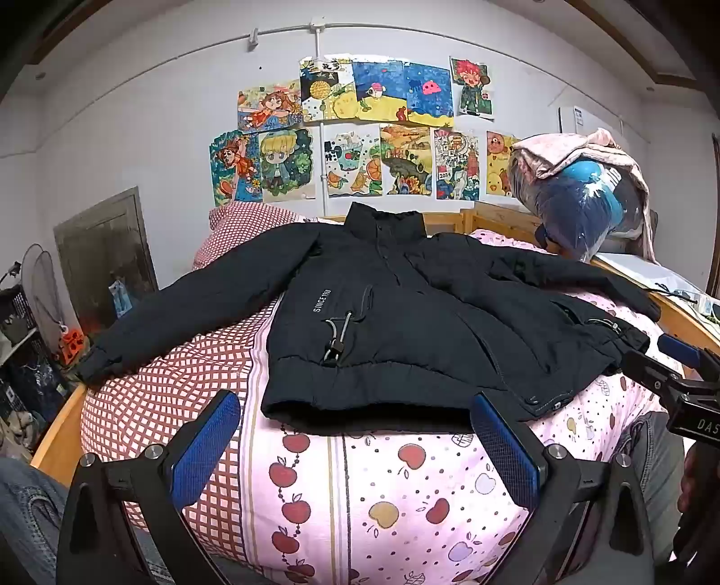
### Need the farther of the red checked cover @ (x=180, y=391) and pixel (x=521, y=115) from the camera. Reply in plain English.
Comparing how far the red checked cover @ (x=180, y=391) and pixel (x=521, y=115) are from the camera, the farther is pixel (x=521, y=115).

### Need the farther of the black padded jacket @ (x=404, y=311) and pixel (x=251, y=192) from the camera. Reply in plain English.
Comparing how far the black padded jacket @ (x=404, y=311) and pixel (x=251, y=192) are from the camera, the farther is pixel (x=251, y=192).

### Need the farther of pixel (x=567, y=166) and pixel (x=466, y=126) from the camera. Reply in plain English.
Comparing how far pixel (x=567, y=166) and pixel (x=466, y=126) are from the camera, the farther is pixel (x=466, y=126).

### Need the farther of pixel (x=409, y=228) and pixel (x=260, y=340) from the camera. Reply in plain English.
Comparing how far pixel (x=409, y=228) and pixel (x=260, y=340) are from the camera, the farther is pixel (x=409, y=228).

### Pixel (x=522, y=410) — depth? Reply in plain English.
The range from the camera to pixel (x=522, y=410) is 194 mm.

